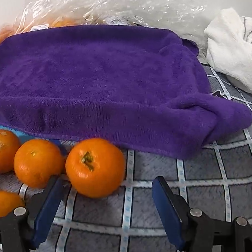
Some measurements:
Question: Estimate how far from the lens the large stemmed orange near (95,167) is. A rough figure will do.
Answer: 4 in

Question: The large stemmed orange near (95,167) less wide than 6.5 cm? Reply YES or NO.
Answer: YES

